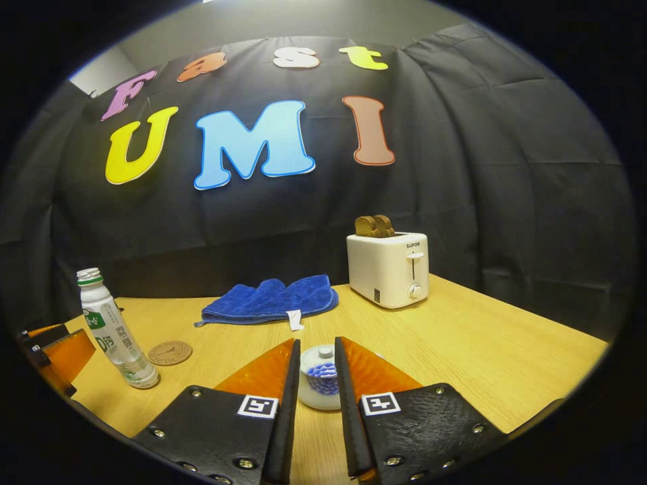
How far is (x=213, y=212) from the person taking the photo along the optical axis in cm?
57.6

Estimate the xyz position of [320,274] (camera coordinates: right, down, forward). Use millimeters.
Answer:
(-9, 112, 659)

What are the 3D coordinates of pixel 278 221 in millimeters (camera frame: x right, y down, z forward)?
(-133, -69, 622)

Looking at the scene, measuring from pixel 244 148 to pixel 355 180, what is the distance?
0.374 meters

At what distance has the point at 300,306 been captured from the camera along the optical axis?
17.74 inches

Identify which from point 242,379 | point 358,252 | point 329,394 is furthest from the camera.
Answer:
point 358,252

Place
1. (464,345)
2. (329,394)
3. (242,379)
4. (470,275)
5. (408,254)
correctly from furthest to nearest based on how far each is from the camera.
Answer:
(470,275) > (408,254) > (464,345) > (329,394) > (242,379)

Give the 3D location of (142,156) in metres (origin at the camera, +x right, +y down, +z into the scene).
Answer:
(-0.628, -0.355, 0.491)

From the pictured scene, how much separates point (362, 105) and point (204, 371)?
3.279 feet

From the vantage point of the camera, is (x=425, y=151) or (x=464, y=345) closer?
(x=464, y=345)

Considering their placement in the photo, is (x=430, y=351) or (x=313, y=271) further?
(x=313, y=271)

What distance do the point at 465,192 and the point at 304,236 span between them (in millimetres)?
572

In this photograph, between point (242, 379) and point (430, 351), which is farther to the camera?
point (430, 351)

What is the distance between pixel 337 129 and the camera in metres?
0.651

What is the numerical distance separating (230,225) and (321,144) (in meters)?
0.414

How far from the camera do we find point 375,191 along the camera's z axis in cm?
69.4

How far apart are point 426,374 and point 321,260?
1.629 ft

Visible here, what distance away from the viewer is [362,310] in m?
0.452

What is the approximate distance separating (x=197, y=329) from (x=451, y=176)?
91.4cm

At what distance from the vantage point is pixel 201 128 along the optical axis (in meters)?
0.537

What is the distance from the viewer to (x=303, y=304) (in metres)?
0.461

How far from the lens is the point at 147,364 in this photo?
0.169 metres

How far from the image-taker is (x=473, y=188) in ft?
1.872
